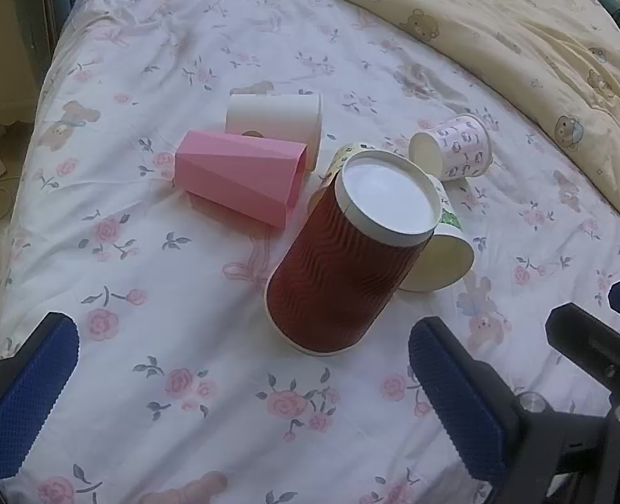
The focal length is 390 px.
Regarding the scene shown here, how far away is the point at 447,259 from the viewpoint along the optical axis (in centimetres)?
29.6

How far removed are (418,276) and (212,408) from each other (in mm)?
187

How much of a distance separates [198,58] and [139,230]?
245 mm

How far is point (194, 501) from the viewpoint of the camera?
0.19 meters

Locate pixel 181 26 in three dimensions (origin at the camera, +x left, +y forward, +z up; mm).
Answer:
(160, 430, 294)

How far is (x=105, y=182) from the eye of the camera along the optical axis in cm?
28.0

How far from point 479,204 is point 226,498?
36.9cm

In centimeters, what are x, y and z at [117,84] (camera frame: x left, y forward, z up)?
(19.4, 33.9, 17.1)

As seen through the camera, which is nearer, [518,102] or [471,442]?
[471,442]

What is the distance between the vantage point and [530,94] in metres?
0.49

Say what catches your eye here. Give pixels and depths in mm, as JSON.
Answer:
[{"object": "dark red ribbed cup", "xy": [341, 268], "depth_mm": 208}, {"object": "pink cup", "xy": [240, 182], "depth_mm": 280}, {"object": "white cup", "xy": [272, 119], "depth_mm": 313}]

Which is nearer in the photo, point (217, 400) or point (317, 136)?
point (217, 400)

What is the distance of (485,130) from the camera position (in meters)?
0.37

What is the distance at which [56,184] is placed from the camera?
26.0 cm

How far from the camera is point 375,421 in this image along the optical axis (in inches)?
9.94

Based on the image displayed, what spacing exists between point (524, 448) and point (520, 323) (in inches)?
12.12

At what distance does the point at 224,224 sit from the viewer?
0.30 metres

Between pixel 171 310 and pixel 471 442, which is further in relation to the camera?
pixel 171 310
